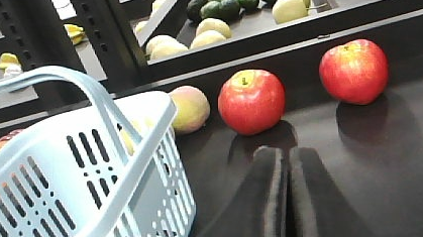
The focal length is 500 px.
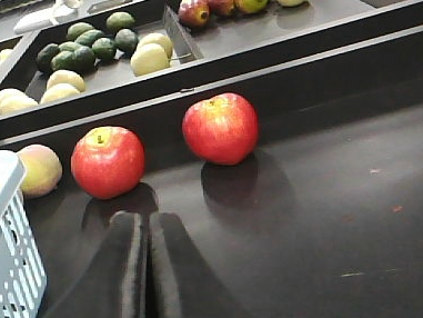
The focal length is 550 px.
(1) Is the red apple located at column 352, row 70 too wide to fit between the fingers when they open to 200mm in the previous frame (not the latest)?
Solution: No
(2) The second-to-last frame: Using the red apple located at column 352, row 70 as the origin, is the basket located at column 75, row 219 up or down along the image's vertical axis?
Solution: Down
